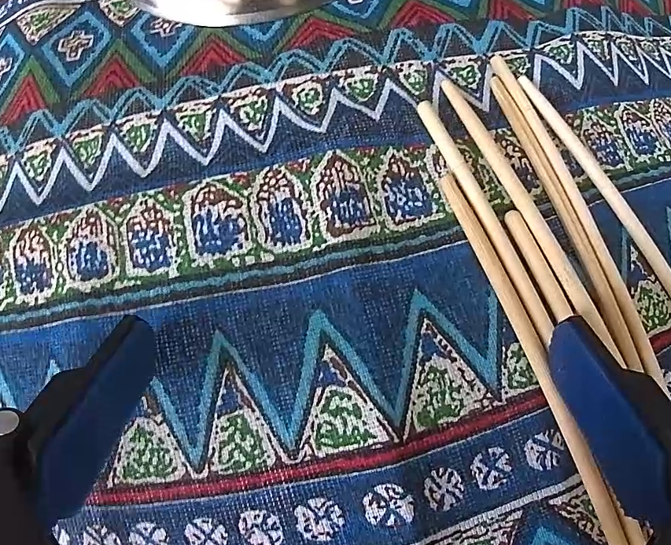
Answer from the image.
Operator: How far back from the lens is point <254, 362>?
Robot: 0.119 metres
Operator: How far is point <254, 362> located from point <545, 360>?
Robot: 0.075 metres
Operator: If you measured straight from point <390, 270> to point <239, 178> with a ruler, what would you get?
Robot: 0.049 metres
Operator: Order point <134, 64> and point <545, 360> by distance to the camera: which is closest?
Robot: point <545, 360>
Operator: What distance separates point <424, 468> from the camera?
Robot: 0.112 metres
